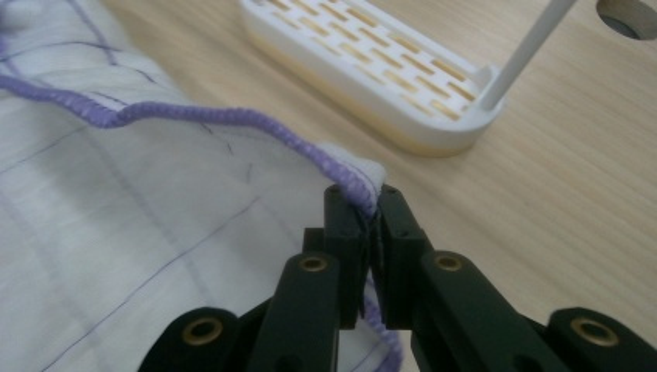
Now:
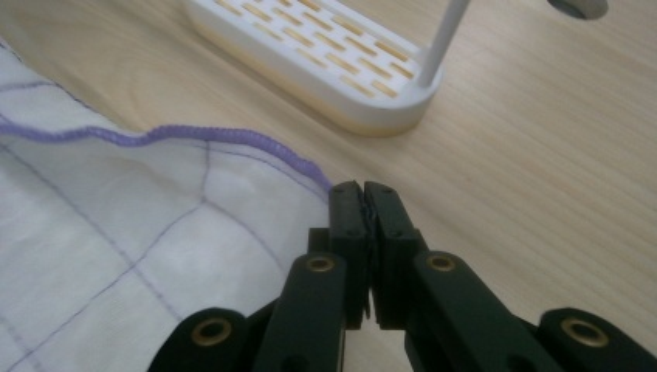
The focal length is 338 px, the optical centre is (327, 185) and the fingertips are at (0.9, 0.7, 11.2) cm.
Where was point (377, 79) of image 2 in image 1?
[435, 99]
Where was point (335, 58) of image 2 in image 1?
[393, 75]
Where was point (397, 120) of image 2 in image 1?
[457, 142]
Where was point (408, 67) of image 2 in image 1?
[466, 87]
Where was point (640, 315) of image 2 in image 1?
out of view
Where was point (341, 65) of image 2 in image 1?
[399, 83]
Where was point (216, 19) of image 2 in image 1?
[273, 32]
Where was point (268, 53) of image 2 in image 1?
[327, 68]
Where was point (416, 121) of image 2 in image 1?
[472, 142]
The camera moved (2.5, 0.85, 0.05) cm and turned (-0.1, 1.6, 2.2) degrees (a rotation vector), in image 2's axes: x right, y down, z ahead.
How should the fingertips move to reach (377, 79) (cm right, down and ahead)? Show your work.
Same point in image 1: (435, 99)
Lens distortion: small
Corrected for the turn = (435, 99) rotated by (0.1, -1.6, -2.2) degrees = (421, 95)
Shift in x = 421 - 377 = 44 px
Pixels from centre = 421 - 327 = 94 px
Depth = (focal length * move right - pixels from centre * move ahead) / shift = (338 * 2.5 - 94 * 0.05) / 44 = (845 - 4.7) / 44 = 840.3 / 44 = 19.1 cm
Right of the camera = (x - centre x) * depth / focal length = (377 - 327) * 19.1 / 338 = 2.8 cm
Down from the camera = (y - centre y) * depth / focal length = (79 - 185) * 19.1 / 338 = -6.0 cm
Offset = (right, down, depth) - fingertips = (2.8, -6.0, 19.1) - (0.9, 0.7, 11.2) = (1.9, -6.7, 7.9) cm
Would closing now pinch that exact spot? no
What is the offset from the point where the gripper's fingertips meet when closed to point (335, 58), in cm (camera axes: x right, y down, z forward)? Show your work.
Same point in image 1: (393, 75)
Lens distortion: small
Corrected for the turn = (393, 75) rotated by (0.1, -1.6, -2.2) degrees = (379, 73)
Shift in x = 379 - 335 = 44 px
Pixels from centre = 379 - 327 = 52 px
Depth = (focal length * move right - pixels from centre * move ahead) / shift = (338 * 2.5 - 52 * 0.05) / 44 = (845 - 2.6) / 44 = 842.4 / 44 = 19.1 cm
Right of the camera = (x - centre x) * depth / focal length = (335 - 327) * 19.1 / 338 = 0.5 cm
Down from the camera = (y - centre y) * depth / focal length = (58 - 185) * 19.1 / 338 = -7.2 cm
Offset = (right, down, depth) - fingertips = (0.5, -7.2, 19.1) - (0.9, 0.7, 11.2) = (-0.4, -7.9, 7.9) cm
Would closing now pinch that exact spot? no
